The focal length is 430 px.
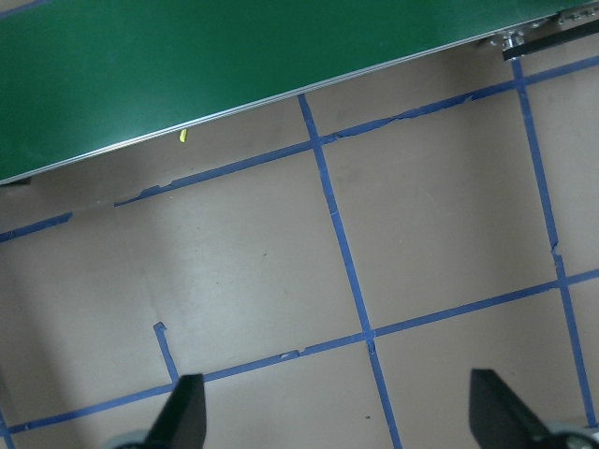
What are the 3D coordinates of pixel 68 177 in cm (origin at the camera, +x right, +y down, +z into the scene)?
(-28.0, -5.6, 51.6)

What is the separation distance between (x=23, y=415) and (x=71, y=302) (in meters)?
0.168

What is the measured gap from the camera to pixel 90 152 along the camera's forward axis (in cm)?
43.6

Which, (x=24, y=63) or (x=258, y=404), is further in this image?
(x=258, y=404)

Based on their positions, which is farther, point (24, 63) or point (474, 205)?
point (474, 205)

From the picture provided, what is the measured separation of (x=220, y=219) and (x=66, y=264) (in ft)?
0.651

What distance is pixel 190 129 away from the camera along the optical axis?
50.6 centimetres

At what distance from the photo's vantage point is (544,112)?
1.619 ft

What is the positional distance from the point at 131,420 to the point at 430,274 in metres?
0.418

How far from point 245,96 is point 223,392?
0.360 meters

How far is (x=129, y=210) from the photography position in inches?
20.45

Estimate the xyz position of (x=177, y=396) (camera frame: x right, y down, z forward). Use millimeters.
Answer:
(-37, 51, 128)

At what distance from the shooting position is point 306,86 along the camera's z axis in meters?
0.423

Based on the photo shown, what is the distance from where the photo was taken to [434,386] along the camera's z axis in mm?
536

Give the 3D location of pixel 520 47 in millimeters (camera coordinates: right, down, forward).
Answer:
(224, -182, 445)

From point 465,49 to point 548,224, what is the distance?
0.739 feet

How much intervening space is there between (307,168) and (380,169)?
3.36 inches

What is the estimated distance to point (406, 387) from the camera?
53.7 cm

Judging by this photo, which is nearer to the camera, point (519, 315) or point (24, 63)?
point (24, 63)

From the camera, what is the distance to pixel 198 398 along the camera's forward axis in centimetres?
13.7

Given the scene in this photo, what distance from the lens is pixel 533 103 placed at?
49.3cm
